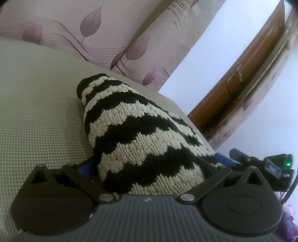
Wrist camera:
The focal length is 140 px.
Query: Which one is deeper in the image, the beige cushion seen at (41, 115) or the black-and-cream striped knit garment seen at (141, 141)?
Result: the beige cushion
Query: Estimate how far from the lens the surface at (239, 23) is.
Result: 48.2 cm
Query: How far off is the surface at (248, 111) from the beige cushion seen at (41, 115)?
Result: 157.8 cm
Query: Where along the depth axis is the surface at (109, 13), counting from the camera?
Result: 27.8 cm
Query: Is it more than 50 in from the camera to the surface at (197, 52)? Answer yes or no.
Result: no
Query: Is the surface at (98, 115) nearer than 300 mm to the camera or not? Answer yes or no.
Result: yes
